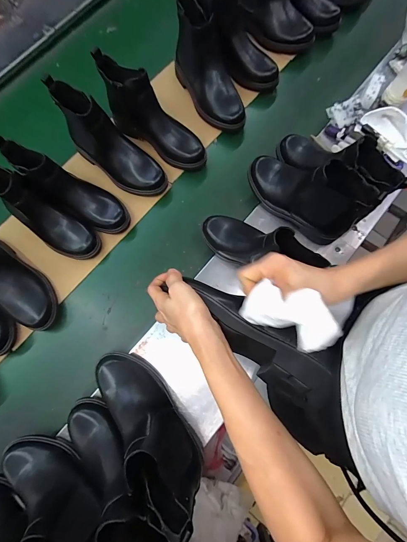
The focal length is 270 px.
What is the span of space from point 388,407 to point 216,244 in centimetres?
42.4

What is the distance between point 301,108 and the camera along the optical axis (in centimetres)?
75.9

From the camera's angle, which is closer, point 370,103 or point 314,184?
point 314,184

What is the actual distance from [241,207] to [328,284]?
0.40 m

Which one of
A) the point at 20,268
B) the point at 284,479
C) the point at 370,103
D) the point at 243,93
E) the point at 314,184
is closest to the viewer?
the point at 284,479

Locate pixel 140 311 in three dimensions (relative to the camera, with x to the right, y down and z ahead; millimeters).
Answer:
(-145, 92, 606)

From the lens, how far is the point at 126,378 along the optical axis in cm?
46.7

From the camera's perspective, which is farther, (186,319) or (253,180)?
(253,180)

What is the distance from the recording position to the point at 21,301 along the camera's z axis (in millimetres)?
562

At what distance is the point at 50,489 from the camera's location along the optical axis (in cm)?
41.6

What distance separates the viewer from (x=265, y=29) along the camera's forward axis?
744mm

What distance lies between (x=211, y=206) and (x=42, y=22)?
2.400 feet

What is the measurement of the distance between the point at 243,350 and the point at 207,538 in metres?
0.78

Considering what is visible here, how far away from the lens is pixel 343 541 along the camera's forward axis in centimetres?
20.6

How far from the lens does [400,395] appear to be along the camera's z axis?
0.17 metres

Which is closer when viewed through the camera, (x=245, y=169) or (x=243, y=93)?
(x=245, y=169)

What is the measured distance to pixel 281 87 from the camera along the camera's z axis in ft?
2.46

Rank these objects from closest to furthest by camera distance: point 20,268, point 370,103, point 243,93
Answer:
point 20,268
point 370,103
point 243,93

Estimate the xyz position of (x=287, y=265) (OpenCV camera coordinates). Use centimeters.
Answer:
(9.1, -0.6, 29.2)

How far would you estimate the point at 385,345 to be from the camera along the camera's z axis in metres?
0.20

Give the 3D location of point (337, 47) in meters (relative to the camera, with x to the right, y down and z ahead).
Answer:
(0.387, -0.648, 0.807)

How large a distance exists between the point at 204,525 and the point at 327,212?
36.07 inches

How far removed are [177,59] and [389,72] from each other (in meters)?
0.56
